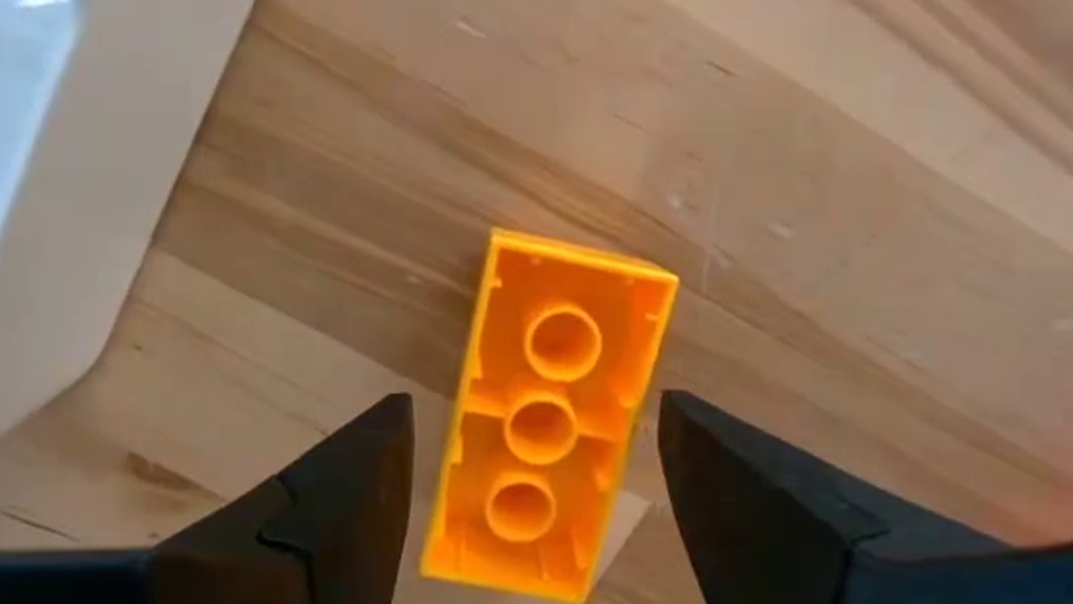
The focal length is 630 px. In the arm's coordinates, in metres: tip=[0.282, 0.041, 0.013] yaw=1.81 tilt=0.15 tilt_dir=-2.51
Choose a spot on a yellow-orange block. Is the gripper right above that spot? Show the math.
Yellow-orange block: pixel (573, 306)
Where the gripper would land: (540, 413)
Error right in the picture ≈ 0.005 m
Error up in the picture ≈ 0.018 m
Picture right, in the arm's axes = (cos(yaw), sin(yaw)) = (cos(1.81), sin(1.81)) = (-0.237, 0.972)
Picture up, in the arm's axes = (-sin(yaw), cos(yaw)) = (-0.972, -0.237)
Move = error right · picture right + error up · picture up = 0.005 · (-0.237, 0.972) + 0.018 · (-0.972, -0.237) = (-0.019, 0.001) m
New position = tip + move = (0.282, 0.041) + (-0.019, 0.001) = (0.263, 0.042) m
Length of the move = √((-0.019)² + 0.001²) = 0.019 m
Lined up (within 0.02 m)? 0.019 < 0.02, so yes
